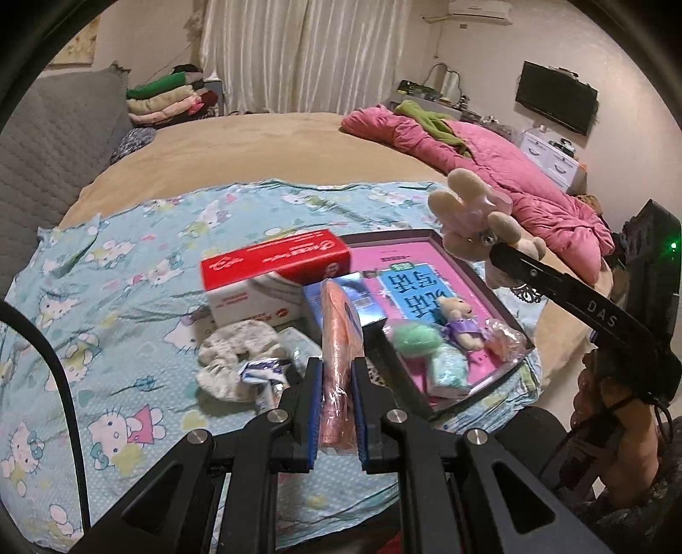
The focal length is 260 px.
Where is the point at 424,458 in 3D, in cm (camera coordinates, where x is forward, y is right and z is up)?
(5.8, 2.3, -4.3)

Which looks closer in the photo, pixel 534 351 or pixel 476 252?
pixel 476 252

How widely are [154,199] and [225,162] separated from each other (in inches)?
11.06

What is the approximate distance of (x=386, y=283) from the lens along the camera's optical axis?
0.402 metres

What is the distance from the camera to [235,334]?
0.919 ft

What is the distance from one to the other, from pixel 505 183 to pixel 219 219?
0.894 metres

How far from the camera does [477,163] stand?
868 mm

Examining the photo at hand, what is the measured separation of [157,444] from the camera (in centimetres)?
19.1

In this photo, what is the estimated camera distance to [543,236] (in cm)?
63.0

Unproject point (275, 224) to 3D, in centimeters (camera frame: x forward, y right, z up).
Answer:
(48.8, -12.4, 14.4)

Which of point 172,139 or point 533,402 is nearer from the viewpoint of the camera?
point 533,402

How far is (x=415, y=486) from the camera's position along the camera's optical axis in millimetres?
50

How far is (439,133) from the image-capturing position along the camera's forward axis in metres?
0.929

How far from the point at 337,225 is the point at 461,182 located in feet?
1.235

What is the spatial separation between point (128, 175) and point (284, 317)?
838 mm

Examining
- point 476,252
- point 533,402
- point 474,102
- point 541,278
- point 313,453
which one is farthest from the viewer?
point 474,102

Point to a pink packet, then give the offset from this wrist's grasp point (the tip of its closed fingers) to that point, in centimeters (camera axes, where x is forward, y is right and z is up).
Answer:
(337, 341), offset (-0.4, 0.0, 1.4)

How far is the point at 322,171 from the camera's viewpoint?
0.694 metres
